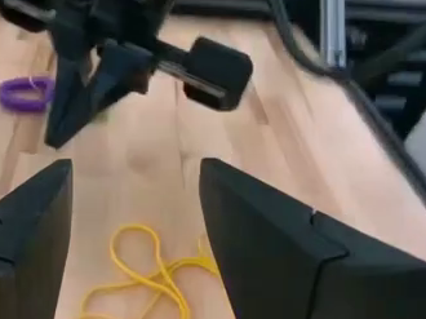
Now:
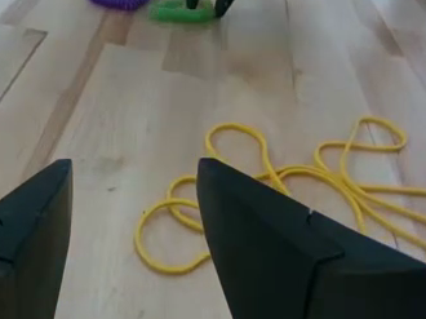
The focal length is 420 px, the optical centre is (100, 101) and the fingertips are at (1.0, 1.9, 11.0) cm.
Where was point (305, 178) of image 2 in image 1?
[191, 269]
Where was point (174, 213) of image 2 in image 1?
out of view
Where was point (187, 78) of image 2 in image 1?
[94, 180]
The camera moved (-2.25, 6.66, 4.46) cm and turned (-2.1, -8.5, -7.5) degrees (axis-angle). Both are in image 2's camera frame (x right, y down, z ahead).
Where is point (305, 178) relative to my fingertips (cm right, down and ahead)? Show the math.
Match in image 1: (191, 269)
Lens distortion: small
With the camera's turn undone = (191, 269) rotated by (2.1, 8.5, 7.5) degrees = (234, 273)
Shift in y = 273 - 178 = 95 px
Pixels from centre = 273 - 101 = 172 px
Depth = (focal length × move down - pixels from centre × move ahead) / shift = (420 × 6.66 - 172 × 4.46) / 95 = (2797.2 - 767.12) / 95 = 2030.08 / 95 = 21.4 cm
Right of the camera = (x - centre x) × depth / focal length = (305 - 100) × 21.4 / 420 = 10.4 cm
Down from the camera = (y - centre y) × depth / focal length = (178 - 101) × 21.4 / 420 = 3.9 cm
Offset = (right, down, depth) - fingertips = (10.4, 3.9, 21.4) - (1.0, 1.9, 11.0) = (9.4, 2.0, 10.4) cm
Between the fingers? no
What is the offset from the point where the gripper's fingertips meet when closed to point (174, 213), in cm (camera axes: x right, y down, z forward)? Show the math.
Match in image 1: out of view, so can't triangulate
Depth by eye ≈ 19.3 cm
Right of the camera = (x - centre x) × depth / focal length = (174 - 100) × 19.3 / 420 = 3.4 cm
Down from the camera = (y - centre y) × depth / focal length = (213 - 101) × 19.3 / 420 = 5.1 cm
Offset = (right, down, depth) - fingertips = (3.4, 5.1, 19.3) - (1.0, 1.9, 11.0) = (2.4, 3.2, 8.3) cm
Between the fingers? no
